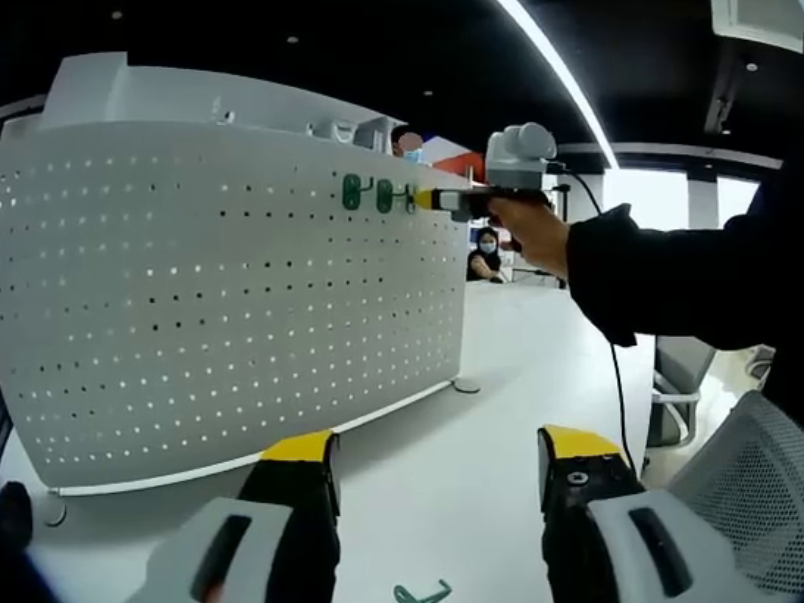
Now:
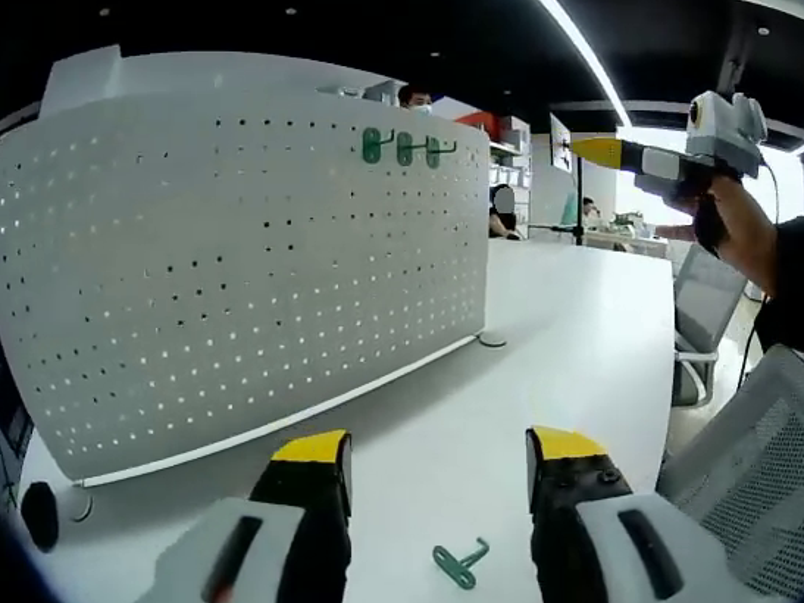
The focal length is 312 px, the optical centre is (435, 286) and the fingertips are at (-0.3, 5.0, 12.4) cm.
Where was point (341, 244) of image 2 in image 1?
[319, 287]
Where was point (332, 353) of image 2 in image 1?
[306, 394]
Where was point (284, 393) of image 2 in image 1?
[256, 430]
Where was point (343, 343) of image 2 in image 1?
[316, 385]
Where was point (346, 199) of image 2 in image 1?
[325, 243]
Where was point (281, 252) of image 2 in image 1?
[259, 292]
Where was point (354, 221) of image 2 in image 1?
[333, 265]
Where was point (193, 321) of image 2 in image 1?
[172, 352]
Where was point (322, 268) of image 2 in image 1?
[298, 310]
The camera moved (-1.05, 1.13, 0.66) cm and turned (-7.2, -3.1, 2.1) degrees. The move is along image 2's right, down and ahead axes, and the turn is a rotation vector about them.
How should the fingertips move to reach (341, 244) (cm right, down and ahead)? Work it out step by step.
In image 1: (319, 287)
Lens distortion: too large to triangulate
Estimated depth ≈ 33.4 cm
Right of the camera ≈ -10.4 cm
Down from the camera ≈ -4.6 cm
Offset = (right, down, depth) - fingertips = (-10.4, -4.6, 33.4) - (-0.3, 5.0, 12.4) = (-10.1, -9.6, 21.0) cm
Would closing now pinch that exact spot? no
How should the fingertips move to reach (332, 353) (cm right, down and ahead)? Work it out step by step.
In image 1: (306, 394)
Lens distortion: too large to triangulate
Estimated depth ≈ 35.2 cm
Right of the camera ≈ -12.2 cm
Down from the camera ≈ 8.0 cm
Offset = (right, down, depth) - fingertips = (-12.2, 8.0, 35.2) - (-0.3, 5.0, 12.4) = (-11.9, 3.0, 22.8) cm
Would closing now pinch that exact spot? no
